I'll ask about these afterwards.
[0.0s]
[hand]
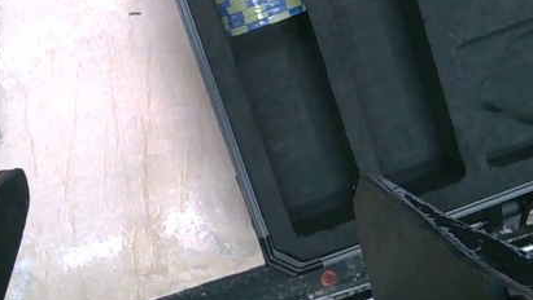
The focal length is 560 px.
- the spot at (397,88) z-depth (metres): 0.300
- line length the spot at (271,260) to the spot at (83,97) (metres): 0.137
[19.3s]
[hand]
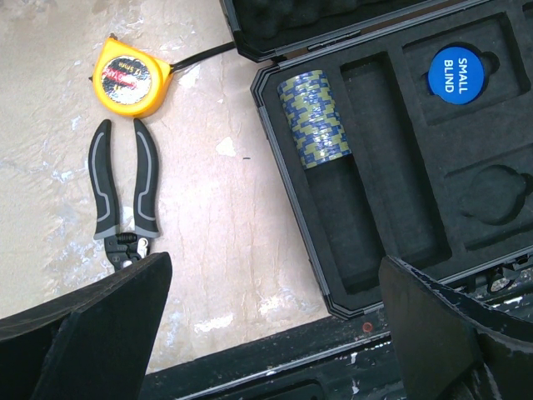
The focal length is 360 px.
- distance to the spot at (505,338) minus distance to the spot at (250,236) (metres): -0.273
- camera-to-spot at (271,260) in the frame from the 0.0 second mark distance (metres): 0.292
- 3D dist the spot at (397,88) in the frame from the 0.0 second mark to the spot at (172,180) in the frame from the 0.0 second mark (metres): 0.137
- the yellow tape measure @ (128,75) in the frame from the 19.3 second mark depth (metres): 0.307
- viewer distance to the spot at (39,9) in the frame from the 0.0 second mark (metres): 0.293
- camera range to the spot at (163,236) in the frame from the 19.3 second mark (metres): 0.336
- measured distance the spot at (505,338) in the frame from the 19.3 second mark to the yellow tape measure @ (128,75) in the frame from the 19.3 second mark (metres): 0.319
